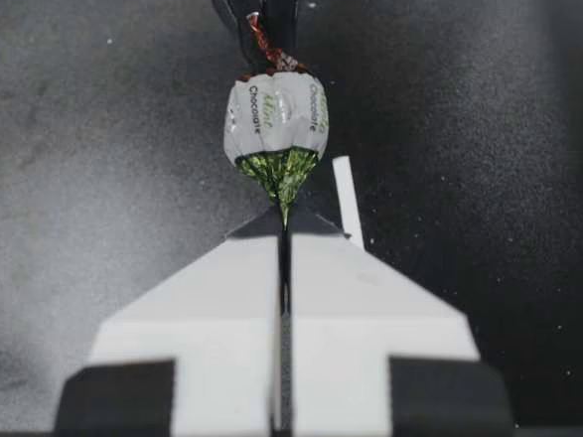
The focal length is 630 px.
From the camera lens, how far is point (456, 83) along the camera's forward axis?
0.421 meters

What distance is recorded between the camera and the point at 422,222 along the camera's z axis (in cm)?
39.8

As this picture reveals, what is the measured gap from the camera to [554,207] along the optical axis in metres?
0.389

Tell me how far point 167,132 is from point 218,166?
47 millimetres

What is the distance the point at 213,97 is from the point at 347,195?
4.72 inches

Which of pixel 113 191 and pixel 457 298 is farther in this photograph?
pixel 113 191

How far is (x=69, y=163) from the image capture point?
44.7cm

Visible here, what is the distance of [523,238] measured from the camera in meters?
0.386

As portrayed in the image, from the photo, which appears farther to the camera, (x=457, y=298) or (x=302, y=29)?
(x=302, y=29)

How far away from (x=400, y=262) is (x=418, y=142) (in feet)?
0.265

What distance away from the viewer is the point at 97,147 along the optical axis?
1.468 feet

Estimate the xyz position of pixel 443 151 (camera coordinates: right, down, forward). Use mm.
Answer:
(98, -43, 409)

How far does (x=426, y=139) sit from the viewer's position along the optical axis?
16.27 inches

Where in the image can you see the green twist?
(281, 174)

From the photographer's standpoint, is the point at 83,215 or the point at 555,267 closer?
the point at 555,267

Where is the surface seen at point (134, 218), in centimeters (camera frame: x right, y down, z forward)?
(-10.6, 0.0, 42.8)

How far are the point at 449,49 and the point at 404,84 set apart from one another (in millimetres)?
39

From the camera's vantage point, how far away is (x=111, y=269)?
1.376 ft
